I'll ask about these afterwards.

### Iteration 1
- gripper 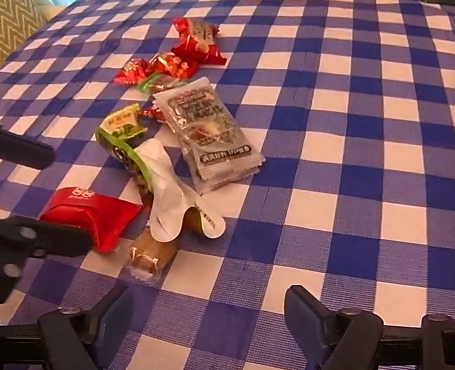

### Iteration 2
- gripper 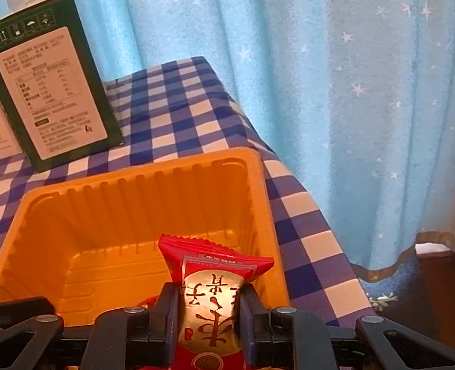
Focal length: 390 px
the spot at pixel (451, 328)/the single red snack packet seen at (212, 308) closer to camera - the single red snack packet seen at (212, 308)
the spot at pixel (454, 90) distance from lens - 77.2 cm
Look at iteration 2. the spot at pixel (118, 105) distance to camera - 58.6 cm
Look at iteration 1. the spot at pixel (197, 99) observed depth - 27.3 cm
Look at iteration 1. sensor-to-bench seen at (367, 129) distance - 27.1 cm
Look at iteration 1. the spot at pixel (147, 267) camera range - 20.4 cm
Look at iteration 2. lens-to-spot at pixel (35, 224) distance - 31.8 cm
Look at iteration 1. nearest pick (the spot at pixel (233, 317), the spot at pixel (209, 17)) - the spot at pixel (233, 317)
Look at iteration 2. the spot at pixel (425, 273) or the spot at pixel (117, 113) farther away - the spot at pixel (425, 273)
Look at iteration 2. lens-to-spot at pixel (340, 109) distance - 79.6 cm
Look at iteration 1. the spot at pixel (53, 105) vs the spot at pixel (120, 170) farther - the spot at pixel (53, 105)
